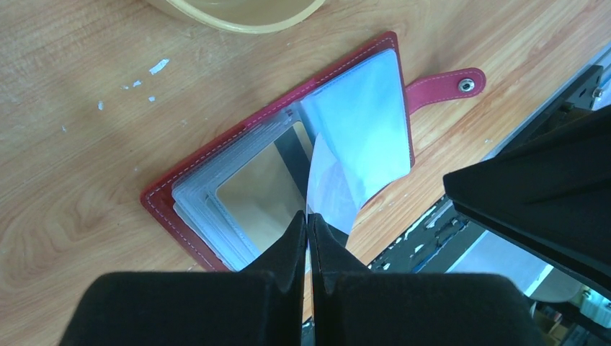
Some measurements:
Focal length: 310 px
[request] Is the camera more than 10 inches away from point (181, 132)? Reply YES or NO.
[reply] NO.
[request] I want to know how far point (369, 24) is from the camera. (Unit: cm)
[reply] 17.0 centimeters.
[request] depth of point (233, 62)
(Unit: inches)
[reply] 5.4 inches.
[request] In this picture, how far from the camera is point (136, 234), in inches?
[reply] 5.7 inches.
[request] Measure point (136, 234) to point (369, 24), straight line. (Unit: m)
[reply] 0.161 meters.
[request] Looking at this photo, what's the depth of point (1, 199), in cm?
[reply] 11.1 centimeters.
